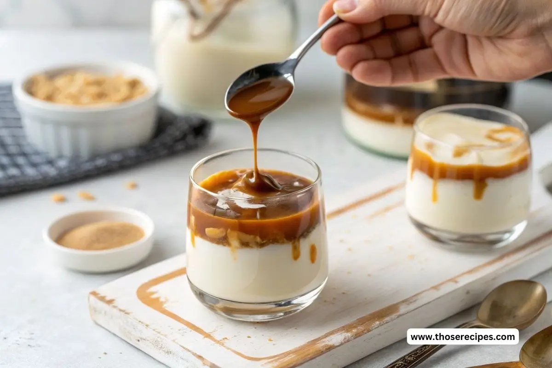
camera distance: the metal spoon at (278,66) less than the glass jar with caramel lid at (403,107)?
Yep

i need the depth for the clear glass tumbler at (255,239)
54.5 centimetres

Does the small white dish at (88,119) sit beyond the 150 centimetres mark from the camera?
Nope

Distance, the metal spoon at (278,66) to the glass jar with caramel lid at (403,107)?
17.6 centimetres

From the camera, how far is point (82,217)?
67.5 centimetres

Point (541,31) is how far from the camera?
63.8 centimetres

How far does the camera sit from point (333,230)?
65.9 centimetres

